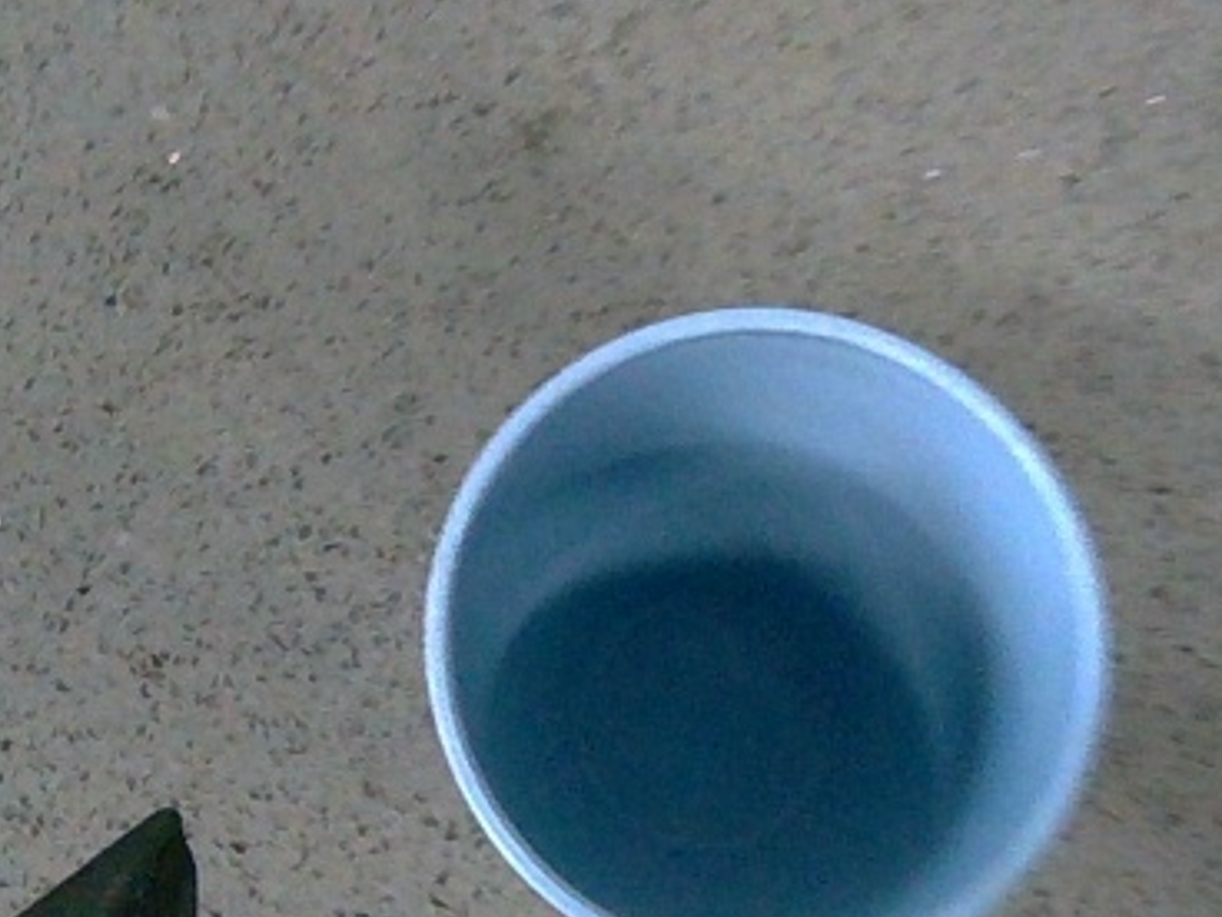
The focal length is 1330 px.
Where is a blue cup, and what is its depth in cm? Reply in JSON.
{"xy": [765, 622], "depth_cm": 25.1}
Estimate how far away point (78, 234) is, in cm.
27.7
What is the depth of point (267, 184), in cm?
28.0
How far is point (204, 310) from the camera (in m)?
0.272
